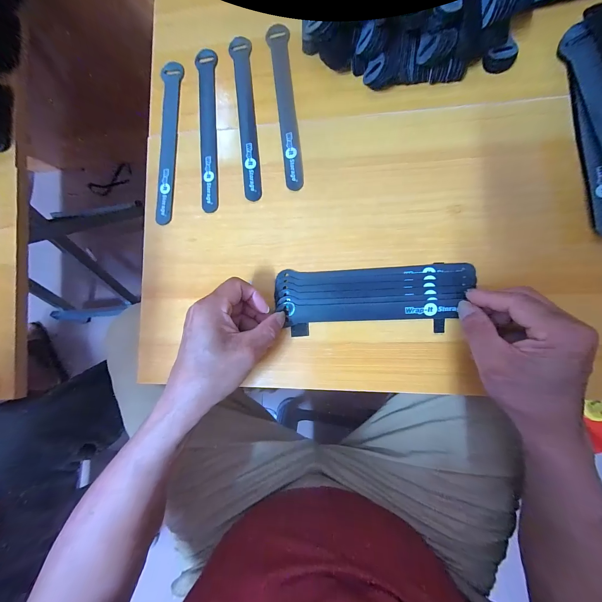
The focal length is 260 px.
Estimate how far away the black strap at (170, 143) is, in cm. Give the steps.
Edge pixels: (172, 61), (166, 224)
Real size ≈ 19.7 cm
Size in pixels = √((172 − 166)² + (224 − 61)²) = 163 px
Depth = focal length × real size ÷ size in pixels = 260 × 19.7 ÷ 163 = 31.4 cm
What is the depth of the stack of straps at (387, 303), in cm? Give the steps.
Edge pixels: (273, 293), (476, 287)
Real size ≈ 21.1 cm
Size in pixels = √((476 − 273)² + (293 − 287)²) = 203 px
Depth = focal length × real size ÷ size in pixels = 260 × 21.1 ÷ 203 = 27.0 cm
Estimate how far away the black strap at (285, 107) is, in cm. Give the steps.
Edge pixels: (276, 24), (293, 191)
Real size ≈ 19.3 cm
Size in pixels = √((293 − 276)² + (191 − 24)²) = 168 px
Depth = focal length × real size ÷ size in pixels = 260 × 19.3 ÷ 168 = 29.9 cm
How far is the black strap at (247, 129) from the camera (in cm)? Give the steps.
Edge pixels: (239, 37), (251, 202)
Real size ≈ 19.3 cm
Size in pixels = √((251 − 239)² + (202 − 37)²) = 165 px
Depth = focal length × real size ÷ size in pixels = 260 × 19.3 ÷ 165 = 30.4 cm
